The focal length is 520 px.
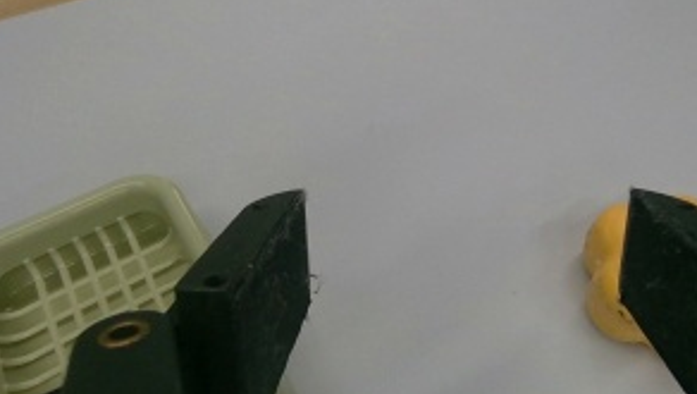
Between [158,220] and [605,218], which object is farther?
[158,220]

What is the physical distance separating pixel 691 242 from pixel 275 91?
0.800 feet

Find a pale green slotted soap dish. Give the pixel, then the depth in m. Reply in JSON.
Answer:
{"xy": [58, 294], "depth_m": 0.208}

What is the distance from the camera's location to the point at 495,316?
20.3 centimetres

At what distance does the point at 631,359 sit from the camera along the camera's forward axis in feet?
0.614

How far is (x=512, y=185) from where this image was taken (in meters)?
0.242

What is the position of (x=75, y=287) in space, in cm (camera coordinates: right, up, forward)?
(-10.3, -3.4, 21.0)

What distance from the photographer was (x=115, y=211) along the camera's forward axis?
218 millimetres

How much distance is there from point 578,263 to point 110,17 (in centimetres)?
31.0

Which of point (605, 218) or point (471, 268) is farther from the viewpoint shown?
point (471, 268)

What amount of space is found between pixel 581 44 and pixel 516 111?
2.97 inches

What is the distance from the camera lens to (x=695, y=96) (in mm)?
268

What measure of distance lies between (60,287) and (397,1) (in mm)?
249

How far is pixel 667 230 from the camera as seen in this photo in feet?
0.264

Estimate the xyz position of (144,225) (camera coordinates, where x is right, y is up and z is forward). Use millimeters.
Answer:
(-83, -12, 223)

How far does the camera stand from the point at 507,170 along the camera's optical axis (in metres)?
0.247

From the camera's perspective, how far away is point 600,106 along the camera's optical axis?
0.881 ft

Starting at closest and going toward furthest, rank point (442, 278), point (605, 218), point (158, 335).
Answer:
1. point (158, 335)
2. point (605, 218)
3. point (442, 278)
